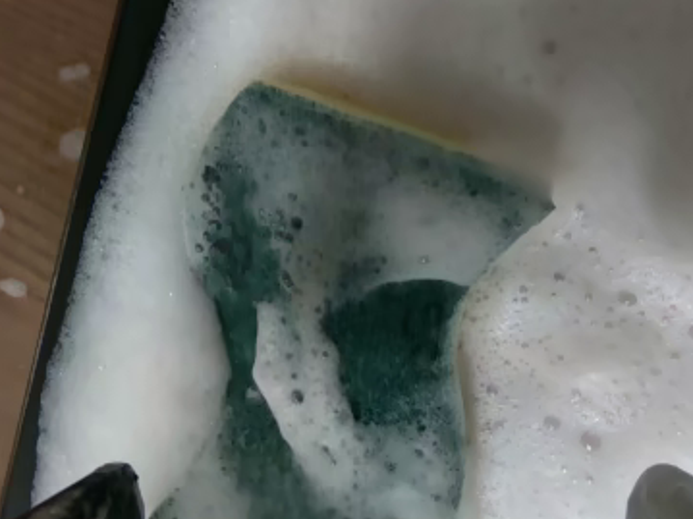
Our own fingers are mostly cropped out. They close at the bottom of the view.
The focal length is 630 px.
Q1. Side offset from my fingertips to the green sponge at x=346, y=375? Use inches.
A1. Roughly 0.3 inches to the left.

